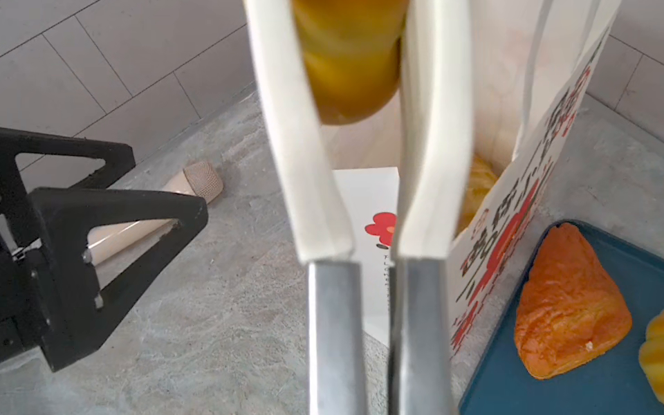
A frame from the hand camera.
**What is the true 3D distance from the spot at pixel 16,23 to the spot at pixel 214,193? Reply in plain English.**
As the crow flies, the spot at pixel 16,23 to the spot at pixel 214,193 is 26.1 cm.

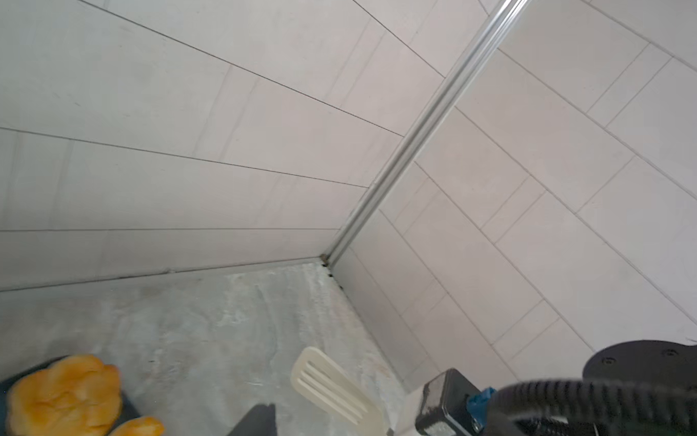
**What is the true 3D distance from the spot at pixel 64,4 to the spot at pixel 537,372? Reply in plain English.**
As the crow flies, the spot at pixel 64,4 to the spot at pixel 537,372 is 75.5 cm.

